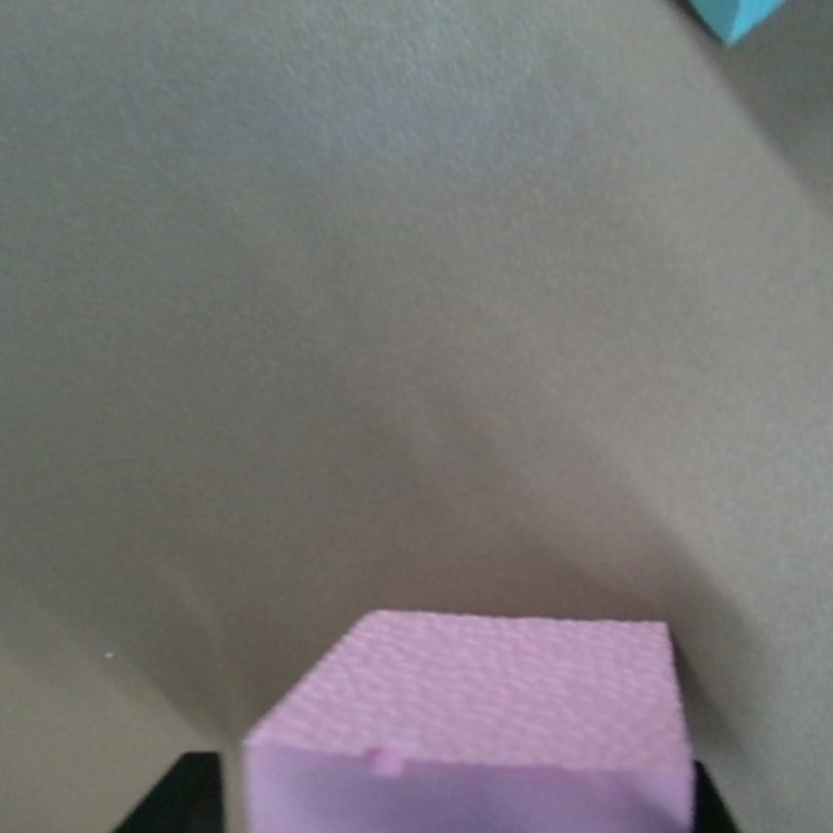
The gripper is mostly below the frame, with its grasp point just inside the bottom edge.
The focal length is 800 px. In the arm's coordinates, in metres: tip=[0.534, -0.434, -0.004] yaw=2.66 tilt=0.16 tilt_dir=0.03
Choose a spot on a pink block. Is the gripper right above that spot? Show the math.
Pink block: at (472, 790)
Spot straight below the gripper: (447, 795)
Offset right in the picture ≈ 0.016 m
Offset up in the picture ≈ 0.037 m
Picture right, in the arm's axes = (cos(yaw), sin(yaw)) = (cos(2.66), sin(2.66)) = (-0.886, 0.463)
Picture up, in the arm's axes = (-sin(yaw), cos(yaw)) = (-0.463, -0.886)
Move = offset right × picture right + offset up × picture up = 0.016 × (-0.886, 0.463) + 0.037 × (-0.463, -0.886) = (-0.031, -0.025) m
Goal = tip + move = (0.534, -0.434) + (-0.031, -0.025) = (0.503, -0.459) m
Length of the move = √((-0.031)² + (-0.025)²) = 0.040 m
Lined up (within 0.02 m)? 0.040 ≥ 0.02, so no
